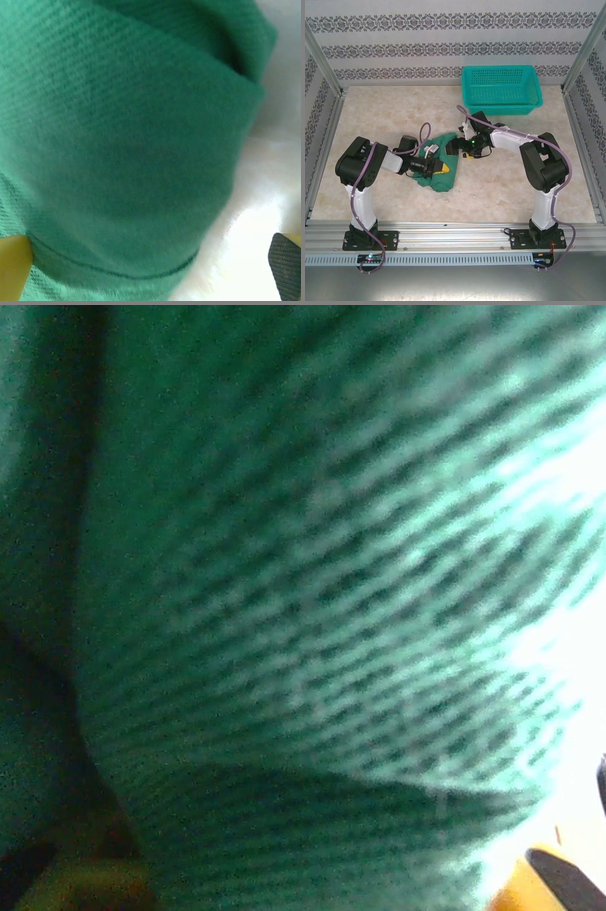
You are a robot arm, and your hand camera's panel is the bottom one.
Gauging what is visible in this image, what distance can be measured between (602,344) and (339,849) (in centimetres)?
5.0

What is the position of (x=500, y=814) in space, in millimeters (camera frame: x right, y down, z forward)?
(20, 21, 50)

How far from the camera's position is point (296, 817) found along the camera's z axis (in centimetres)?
5.3

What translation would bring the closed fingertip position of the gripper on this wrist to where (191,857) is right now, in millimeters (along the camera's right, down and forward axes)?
(-10, -6, -36)

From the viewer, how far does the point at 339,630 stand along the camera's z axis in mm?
47

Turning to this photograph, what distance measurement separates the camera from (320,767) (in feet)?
0.176

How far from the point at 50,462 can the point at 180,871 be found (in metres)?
0.049

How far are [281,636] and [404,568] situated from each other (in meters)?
0.013

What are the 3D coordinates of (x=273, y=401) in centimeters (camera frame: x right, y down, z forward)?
(-0.3, -1.7, 4.2)

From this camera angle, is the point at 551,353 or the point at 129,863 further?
the point at 129,863

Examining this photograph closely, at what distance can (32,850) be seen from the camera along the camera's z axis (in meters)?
0.061

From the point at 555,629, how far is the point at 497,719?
1.0 centimetres

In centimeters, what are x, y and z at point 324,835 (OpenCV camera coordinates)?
(0.2, 2.4, 5.2)

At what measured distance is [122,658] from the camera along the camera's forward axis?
5.6 cm

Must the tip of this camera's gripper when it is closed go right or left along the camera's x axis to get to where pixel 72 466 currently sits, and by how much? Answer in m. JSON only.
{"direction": "left", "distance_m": 0.023}

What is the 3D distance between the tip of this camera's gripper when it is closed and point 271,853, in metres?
0.041

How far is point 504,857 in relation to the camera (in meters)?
0.051

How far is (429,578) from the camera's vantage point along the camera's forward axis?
4.5cm

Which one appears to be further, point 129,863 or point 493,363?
point 129,863

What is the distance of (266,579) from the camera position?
48 mm

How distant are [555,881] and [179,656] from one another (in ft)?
0.171

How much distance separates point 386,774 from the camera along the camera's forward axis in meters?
0.052

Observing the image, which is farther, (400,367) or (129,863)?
(129,863)
